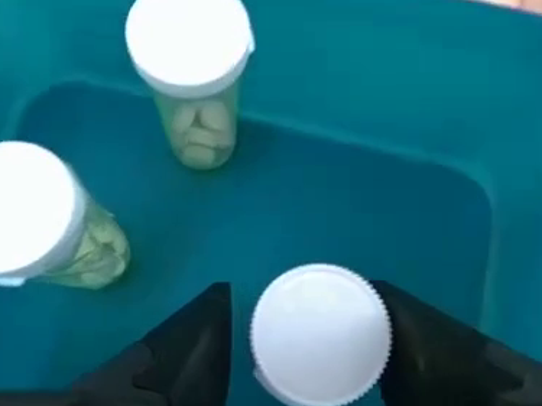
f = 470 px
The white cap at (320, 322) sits 2.4cm from the gripper's fingertips.
